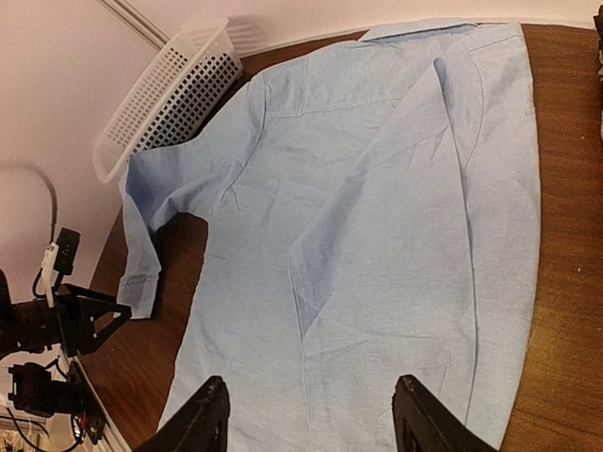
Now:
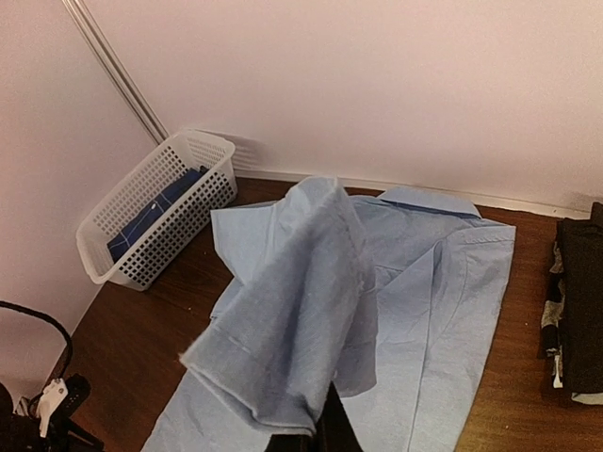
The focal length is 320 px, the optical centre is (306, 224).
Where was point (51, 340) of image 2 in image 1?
[81, 263]
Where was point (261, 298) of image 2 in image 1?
moved
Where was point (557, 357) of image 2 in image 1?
out of view
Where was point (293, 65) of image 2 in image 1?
out of view
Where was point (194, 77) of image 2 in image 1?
out of view
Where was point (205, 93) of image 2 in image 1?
out of view
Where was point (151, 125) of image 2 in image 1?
[151, 35]
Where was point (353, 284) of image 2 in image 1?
moved
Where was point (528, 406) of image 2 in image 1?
[602, 241]
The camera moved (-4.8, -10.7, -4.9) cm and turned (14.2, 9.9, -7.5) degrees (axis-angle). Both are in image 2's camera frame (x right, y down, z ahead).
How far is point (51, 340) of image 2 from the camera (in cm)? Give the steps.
Same point in image 1: (81, 263)
Lens distortion: too large to triangulate
Estimated depth ≈ 50.3 cm
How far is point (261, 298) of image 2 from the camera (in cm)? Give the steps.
Same point in image 1: it moved, so can't triangulate
Estimated depth ≈ 7.7 cm
